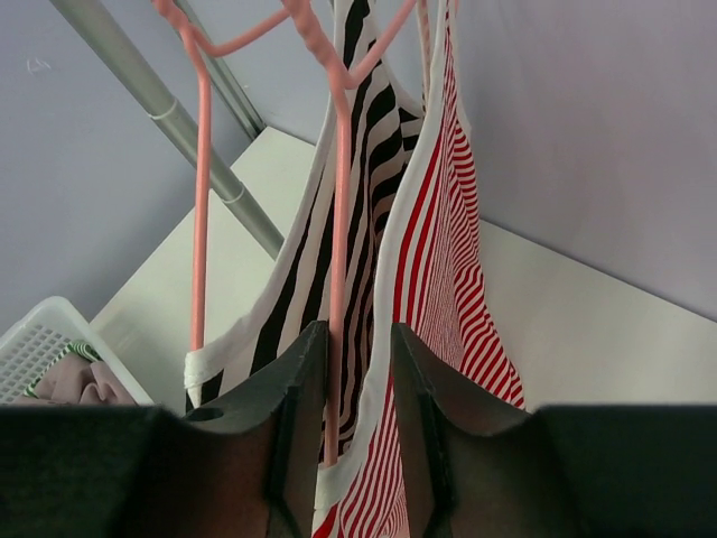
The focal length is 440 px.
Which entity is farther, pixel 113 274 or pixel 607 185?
pixel 113 274

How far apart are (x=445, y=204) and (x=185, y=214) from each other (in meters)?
0.639

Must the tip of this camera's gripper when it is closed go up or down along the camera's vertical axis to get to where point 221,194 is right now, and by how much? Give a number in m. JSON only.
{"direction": "up", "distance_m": 0.085}

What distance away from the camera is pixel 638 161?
0.355 m

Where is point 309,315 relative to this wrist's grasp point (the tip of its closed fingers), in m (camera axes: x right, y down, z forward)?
(-0.026, 0.003, 0.082)

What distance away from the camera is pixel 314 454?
10.5cm

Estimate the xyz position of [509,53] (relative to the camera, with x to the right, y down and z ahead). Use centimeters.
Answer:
(11.6, -17.5, 34.5)

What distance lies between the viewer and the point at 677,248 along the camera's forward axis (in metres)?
0.411

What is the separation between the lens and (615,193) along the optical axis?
0.401 m

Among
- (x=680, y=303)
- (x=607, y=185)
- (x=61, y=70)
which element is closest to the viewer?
(x=607, y=185)

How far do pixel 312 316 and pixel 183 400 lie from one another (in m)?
0.432

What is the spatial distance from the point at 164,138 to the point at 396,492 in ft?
2.179

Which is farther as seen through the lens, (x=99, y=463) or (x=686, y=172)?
(x=686, y=172)

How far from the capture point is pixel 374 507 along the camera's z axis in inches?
7.29

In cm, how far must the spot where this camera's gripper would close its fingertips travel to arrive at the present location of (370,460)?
5.4

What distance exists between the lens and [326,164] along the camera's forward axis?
243 millimetres

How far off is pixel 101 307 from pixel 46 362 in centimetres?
15.3

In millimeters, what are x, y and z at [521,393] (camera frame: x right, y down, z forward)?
(173, 131, 477)

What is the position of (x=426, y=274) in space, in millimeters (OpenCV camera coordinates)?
(34, 0, 236)

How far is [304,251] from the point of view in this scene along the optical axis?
225mm

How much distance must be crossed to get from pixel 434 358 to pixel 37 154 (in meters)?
0.661

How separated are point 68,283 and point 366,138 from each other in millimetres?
592

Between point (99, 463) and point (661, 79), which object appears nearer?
point (99, 463)

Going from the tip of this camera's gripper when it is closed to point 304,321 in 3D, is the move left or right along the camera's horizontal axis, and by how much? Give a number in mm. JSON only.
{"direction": "left", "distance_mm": 28}

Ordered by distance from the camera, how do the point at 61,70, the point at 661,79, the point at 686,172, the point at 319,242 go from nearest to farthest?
the point at 319,242 → the point at 661,79 → the point at 686,172 → the point at 61,70

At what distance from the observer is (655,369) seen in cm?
45.7

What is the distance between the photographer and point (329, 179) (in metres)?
0.247
